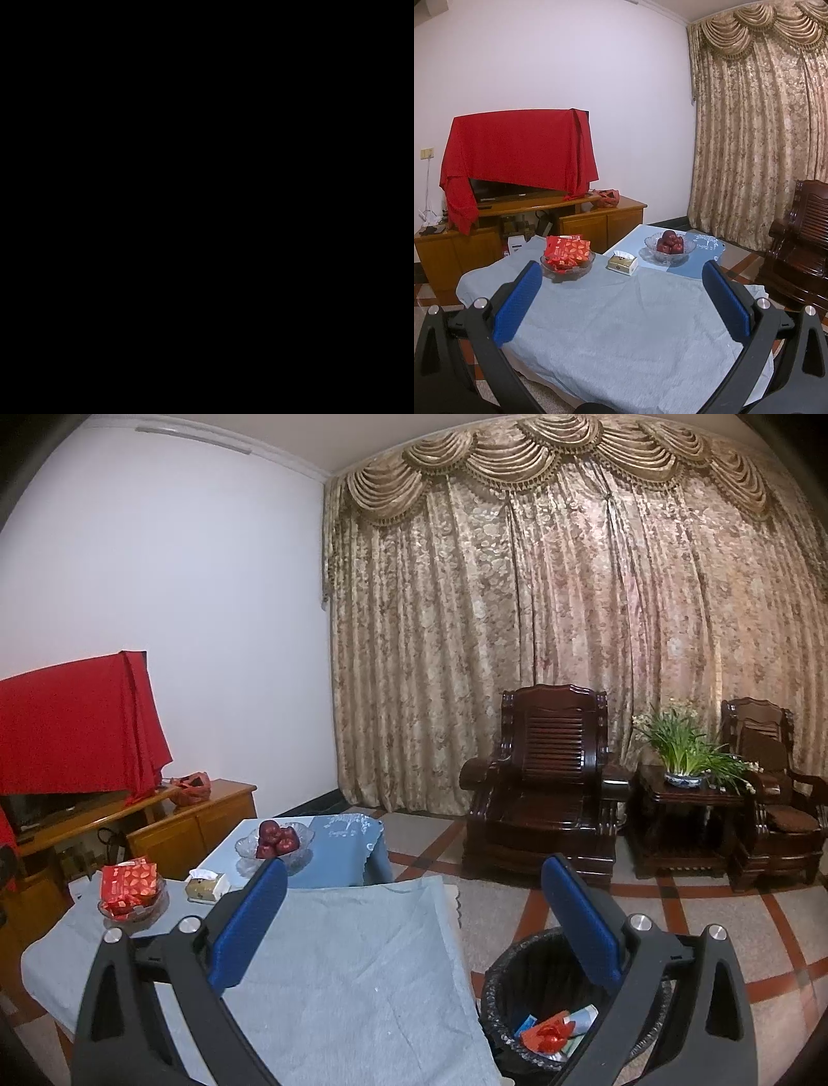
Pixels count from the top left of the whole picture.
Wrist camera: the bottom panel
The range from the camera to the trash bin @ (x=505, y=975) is 45.6 centimetres.
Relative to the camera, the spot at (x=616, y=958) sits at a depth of 6.4 centimetres.
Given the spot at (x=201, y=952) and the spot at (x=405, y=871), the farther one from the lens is the spot at (x=405, y=871).
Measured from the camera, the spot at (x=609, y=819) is 126.9 centimetres away.
